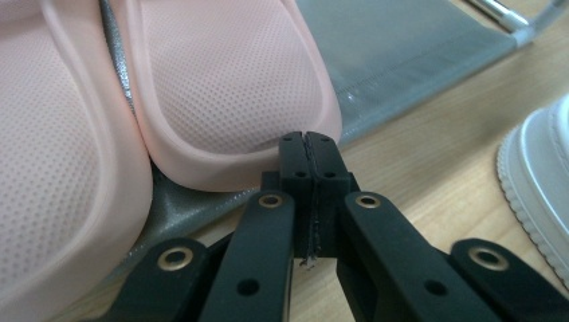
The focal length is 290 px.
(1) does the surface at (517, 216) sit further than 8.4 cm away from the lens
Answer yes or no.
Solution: Yes.
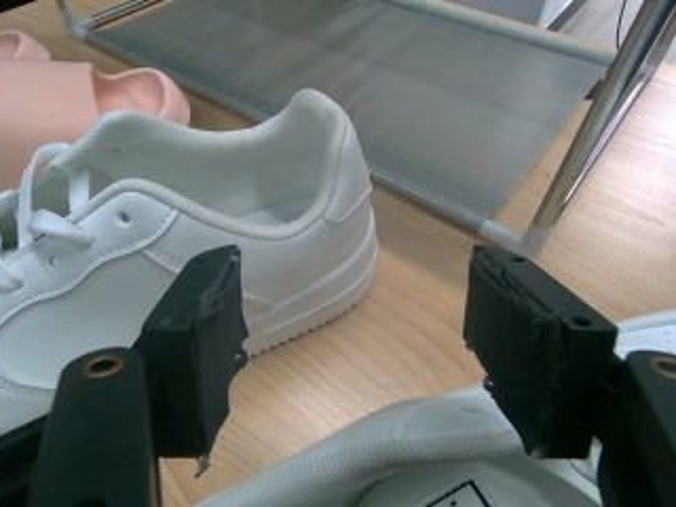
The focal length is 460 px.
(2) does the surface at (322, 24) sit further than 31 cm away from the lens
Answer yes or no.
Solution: Yes.
